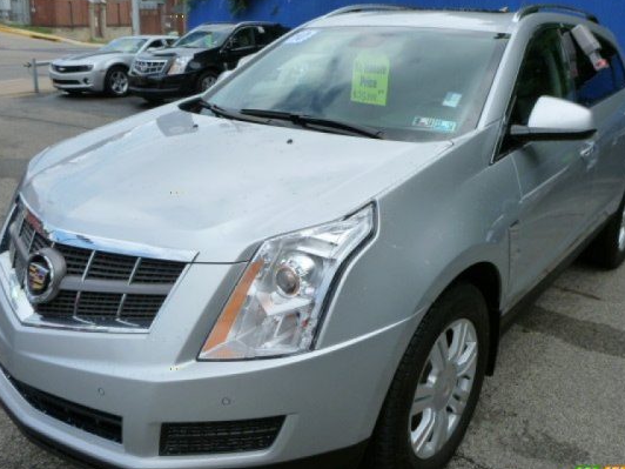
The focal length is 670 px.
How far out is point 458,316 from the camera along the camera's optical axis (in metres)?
2.40

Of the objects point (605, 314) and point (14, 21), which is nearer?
point (605, 314)

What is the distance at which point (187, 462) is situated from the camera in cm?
192

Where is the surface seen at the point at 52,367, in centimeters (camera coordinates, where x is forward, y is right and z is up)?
(202, -78, -40)

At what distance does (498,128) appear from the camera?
9.10ft

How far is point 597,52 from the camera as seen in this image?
4104mm

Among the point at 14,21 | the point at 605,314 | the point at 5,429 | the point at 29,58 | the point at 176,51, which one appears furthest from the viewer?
the point at 14,21

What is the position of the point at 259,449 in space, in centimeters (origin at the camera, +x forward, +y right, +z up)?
(195, -16, -63)

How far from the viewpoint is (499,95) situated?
113 inches

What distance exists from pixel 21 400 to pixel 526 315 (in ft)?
9.71

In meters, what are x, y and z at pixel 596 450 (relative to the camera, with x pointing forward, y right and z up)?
(2.80, 1.18, -0.90)

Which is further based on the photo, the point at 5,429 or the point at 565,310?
the point at 565,310

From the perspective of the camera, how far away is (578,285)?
4.61 meters

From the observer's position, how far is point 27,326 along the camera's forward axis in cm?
212

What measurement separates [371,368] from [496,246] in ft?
2.80

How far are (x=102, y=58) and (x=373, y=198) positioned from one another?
45.7ft

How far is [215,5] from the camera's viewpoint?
73.8 feet

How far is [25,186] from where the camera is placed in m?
2.60

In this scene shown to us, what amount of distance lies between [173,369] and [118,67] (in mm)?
14034

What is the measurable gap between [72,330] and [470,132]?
167 centimetres

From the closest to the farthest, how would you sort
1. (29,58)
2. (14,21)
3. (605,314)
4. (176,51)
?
(605,314)
(176,51)
(29,58)
(14,21)

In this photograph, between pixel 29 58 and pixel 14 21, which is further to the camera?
pixel 14 21

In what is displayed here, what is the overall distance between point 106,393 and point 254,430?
44 centimetres
